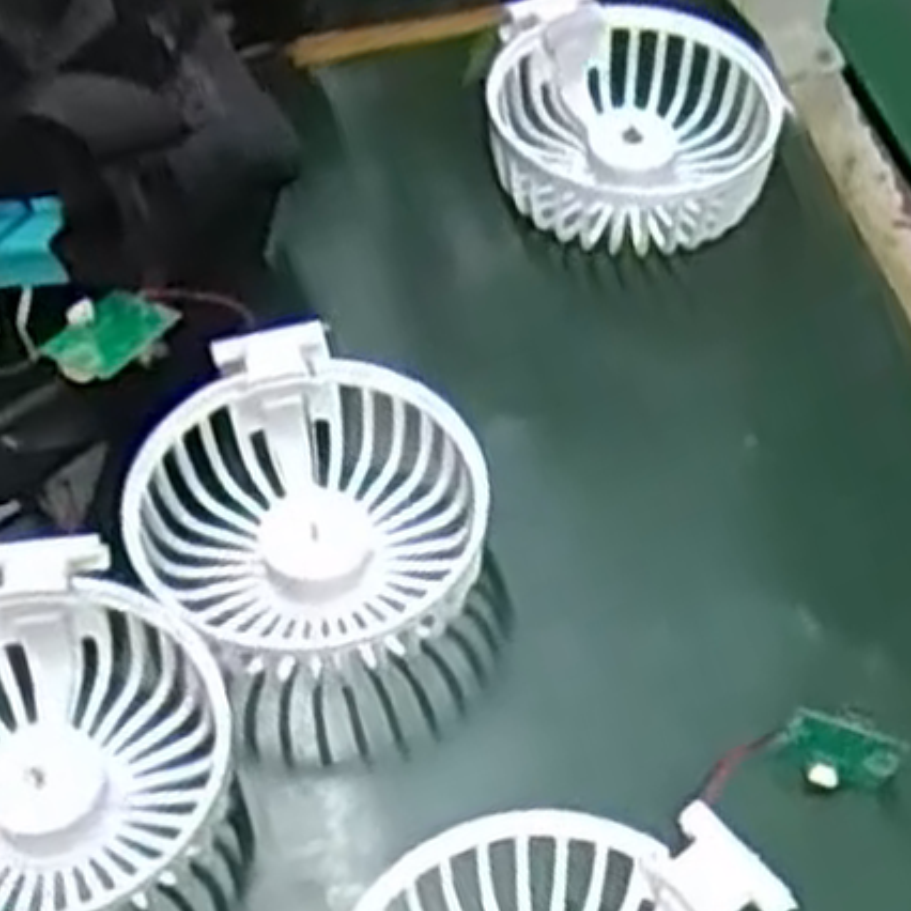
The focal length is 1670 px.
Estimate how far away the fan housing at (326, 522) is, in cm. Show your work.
Opposite edges: (119, 502), (490, 502)
Real size ≈ 9.6 cm
Size in the image = 490 - 119 = 371 px
Depth = focal length * real size / size in the image = 1670 * 9.6 / 371 = 43.2 cm
